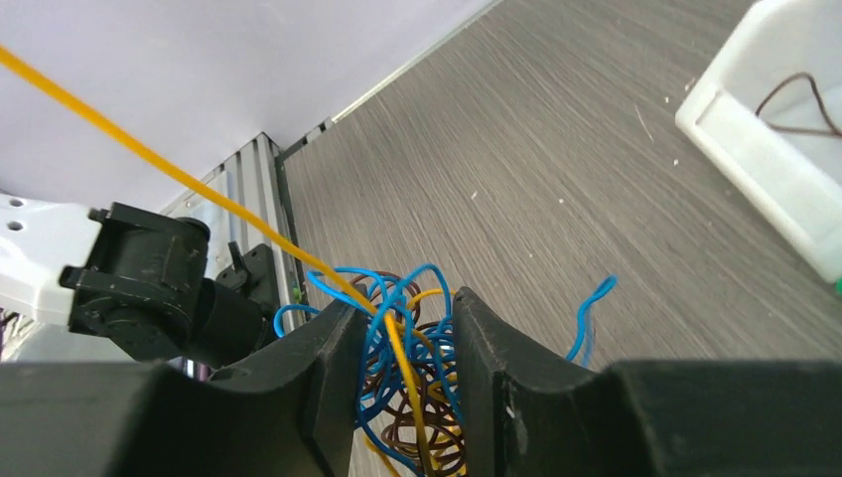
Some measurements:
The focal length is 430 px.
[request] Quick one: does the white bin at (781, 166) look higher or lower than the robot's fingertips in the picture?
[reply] Higher.
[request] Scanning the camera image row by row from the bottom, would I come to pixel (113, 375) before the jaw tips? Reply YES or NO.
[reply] YES.
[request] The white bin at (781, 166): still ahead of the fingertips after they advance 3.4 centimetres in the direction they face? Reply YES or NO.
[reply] YES.
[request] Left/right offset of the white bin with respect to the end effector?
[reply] Right 17.6 centimetres.
